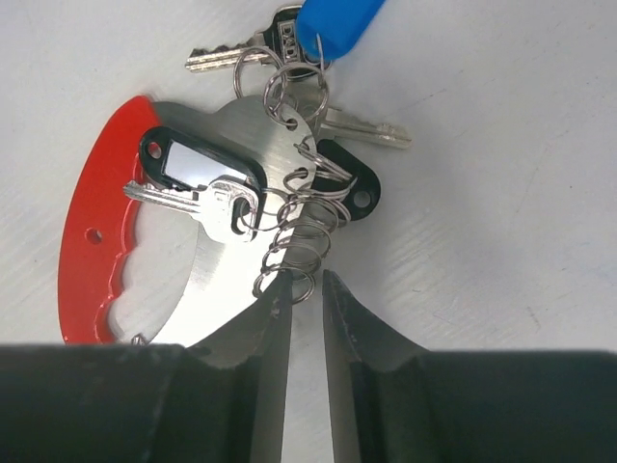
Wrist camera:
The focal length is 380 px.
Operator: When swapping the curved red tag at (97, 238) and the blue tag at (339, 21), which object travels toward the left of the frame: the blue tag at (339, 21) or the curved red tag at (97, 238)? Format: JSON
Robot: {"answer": "the blue tag"}
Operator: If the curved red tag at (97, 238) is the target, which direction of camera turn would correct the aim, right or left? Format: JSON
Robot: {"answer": "left"}
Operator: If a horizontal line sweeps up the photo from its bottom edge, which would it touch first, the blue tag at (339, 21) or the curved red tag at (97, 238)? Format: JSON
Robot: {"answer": "the curved red tag"}
